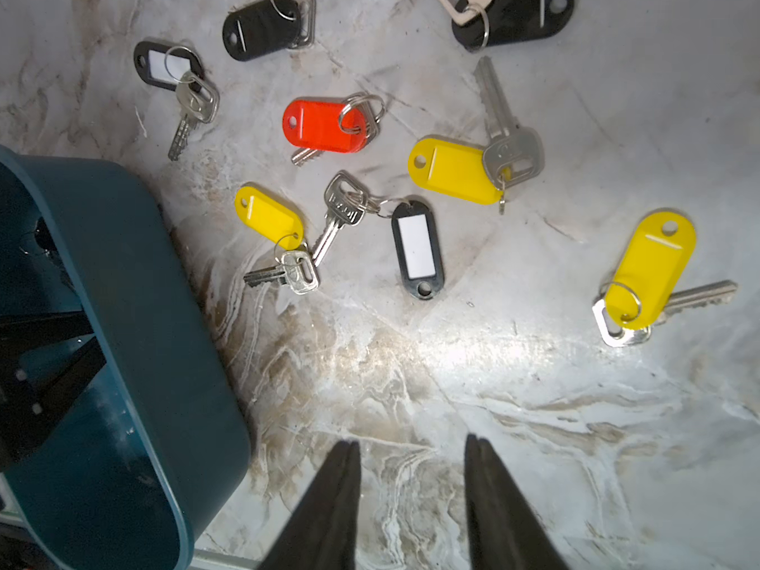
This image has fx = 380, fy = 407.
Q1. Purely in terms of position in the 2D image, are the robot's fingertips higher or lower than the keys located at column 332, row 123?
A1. Lower.

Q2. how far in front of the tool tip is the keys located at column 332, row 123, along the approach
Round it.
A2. ~5 in.

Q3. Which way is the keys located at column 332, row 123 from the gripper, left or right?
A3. Left.

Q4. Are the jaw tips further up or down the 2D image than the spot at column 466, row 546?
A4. Up.

